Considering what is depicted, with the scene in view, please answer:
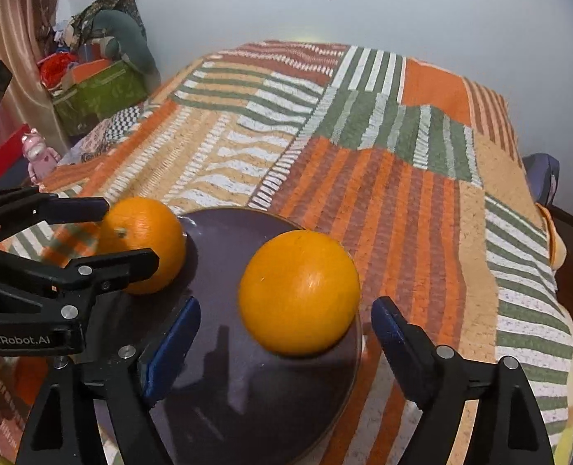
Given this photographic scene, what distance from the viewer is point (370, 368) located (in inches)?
4.94

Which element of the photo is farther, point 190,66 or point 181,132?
point 190,66

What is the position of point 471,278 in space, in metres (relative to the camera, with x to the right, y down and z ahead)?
(0.143, 0.035, 0.157)

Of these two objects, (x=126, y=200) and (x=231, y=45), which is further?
(x=231, y=45)

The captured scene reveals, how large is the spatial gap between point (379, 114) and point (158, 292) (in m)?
0.301

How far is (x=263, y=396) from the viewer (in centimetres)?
11.9

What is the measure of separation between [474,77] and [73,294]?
1.309 metres

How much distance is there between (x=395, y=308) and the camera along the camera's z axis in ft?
0.325

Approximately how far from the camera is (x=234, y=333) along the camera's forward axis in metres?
0.145

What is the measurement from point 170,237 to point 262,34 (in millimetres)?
1164

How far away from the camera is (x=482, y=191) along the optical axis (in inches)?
8.36

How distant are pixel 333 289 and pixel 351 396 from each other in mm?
68

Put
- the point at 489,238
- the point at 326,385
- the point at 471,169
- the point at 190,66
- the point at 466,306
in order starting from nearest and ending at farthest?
the point at 326,385 → the point at 466,306 → the point at 489,238 → the point at 471,169 → the point at 190,66

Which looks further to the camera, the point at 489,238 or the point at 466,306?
the point at 489,238

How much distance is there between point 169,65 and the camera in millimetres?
1092

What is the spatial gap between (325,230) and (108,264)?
15.2cm

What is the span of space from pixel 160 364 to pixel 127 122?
0.812 metres

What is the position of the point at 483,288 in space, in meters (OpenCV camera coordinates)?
(0.150, 0.042, 0.148)

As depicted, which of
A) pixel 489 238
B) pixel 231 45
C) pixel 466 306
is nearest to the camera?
pixel 466 306

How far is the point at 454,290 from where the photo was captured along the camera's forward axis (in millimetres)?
150

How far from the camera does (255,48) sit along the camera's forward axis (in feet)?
1.145

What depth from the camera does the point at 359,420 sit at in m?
0.106

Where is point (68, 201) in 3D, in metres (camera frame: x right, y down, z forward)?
(-0.149, -0.022, 0.126)
